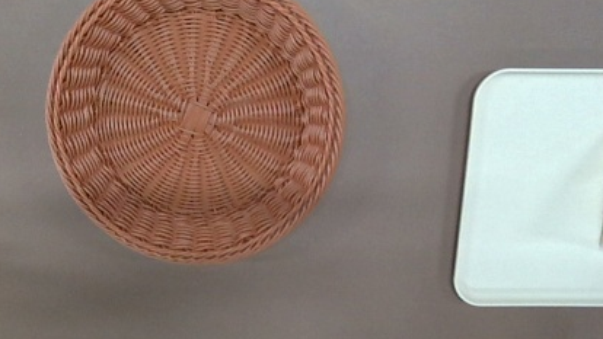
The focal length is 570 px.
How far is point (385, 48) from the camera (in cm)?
58.5
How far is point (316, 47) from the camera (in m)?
0.53
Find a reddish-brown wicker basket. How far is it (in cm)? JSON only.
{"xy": [194, 92], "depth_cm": 58.7}
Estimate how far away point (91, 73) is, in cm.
57.4
